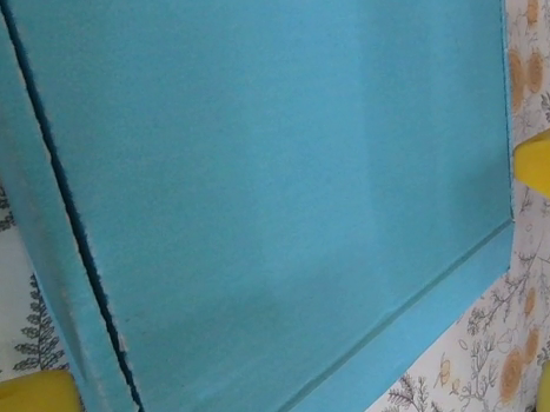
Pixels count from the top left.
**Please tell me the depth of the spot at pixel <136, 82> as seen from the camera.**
about 0.088 m

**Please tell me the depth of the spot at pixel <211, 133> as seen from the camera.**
about 0.100 m

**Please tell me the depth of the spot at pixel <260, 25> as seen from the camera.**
about 0.108 m

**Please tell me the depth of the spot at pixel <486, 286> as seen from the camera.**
about 0.202 m

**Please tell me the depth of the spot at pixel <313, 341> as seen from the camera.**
about 0.125 m

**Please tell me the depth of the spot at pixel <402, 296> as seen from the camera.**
about 0.156 m

